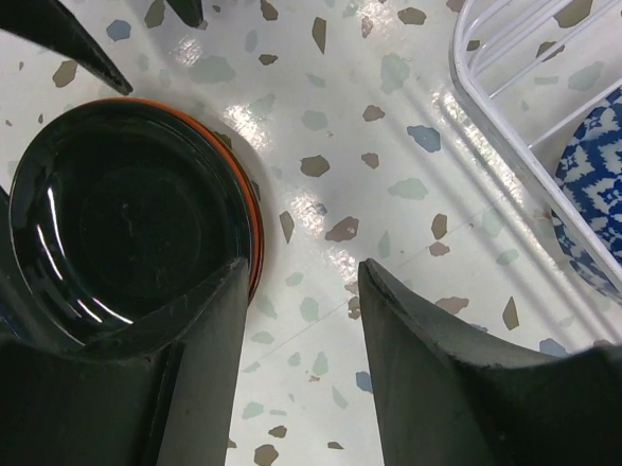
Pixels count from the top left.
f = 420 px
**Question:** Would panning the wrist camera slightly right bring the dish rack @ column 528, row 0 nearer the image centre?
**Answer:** yes

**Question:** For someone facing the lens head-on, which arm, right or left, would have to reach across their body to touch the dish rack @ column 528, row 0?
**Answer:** right

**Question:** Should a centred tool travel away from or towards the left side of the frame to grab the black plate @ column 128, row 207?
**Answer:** towards

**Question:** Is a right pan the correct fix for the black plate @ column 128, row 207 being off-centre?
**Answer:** no

